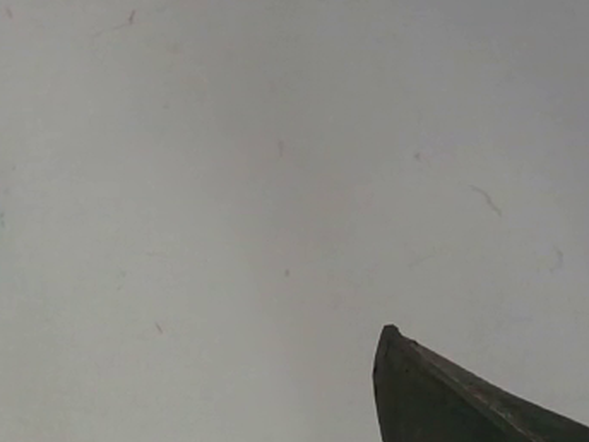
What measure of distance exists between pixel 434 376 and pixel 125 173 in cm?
32.2

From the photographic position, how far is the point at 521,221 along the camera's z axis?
0.369 metres

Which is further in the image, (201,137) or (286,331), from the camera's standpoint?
(201,137)

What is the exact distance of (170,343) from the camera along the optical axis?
0.389m

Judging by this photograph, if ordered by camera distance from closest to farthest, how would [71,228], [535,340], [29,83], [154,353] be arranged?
[535,340] → [154,353] → [71,228] → [29,83]

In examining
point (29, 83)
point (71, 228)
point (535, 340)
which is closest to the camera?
point (535, 340)

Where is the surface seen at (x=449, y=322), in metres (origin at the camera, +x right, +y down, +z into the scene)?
(0.072, 0.049, 0.364)

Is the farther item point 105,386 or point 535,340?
point 105,386

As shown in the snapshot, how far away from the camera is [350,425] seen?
1.190ft

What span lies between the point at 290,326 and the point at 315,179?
7.8cm

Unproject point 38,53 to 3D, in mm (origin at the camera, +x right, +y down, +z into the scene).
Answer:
(-159, -104, 446)

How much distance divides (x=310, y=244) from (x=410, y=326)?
6.4 centimetres

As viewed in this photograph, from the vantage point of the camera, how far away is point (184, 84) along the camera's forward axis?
420 millimetres

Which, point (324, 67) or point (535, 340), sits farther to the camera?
point (324, 67)

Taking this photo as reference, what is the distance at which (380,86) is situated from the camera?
0.396 meters

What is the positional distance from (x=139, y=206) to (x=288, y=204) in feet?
0.279

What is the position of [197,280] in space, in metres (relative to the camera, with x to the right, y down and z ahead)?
(-0.053, 0.032, 0.394)

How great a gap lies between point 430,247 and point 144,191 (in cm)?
15.7

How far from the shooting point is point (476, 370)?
1.174ft

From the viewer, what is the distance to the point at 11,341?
40.9cm

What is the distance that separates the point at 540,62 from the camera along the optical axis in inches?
15.08

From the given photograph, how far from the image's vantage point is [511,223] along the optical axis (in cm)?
36.9

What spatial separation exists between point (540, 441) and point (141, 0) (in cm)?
39.6
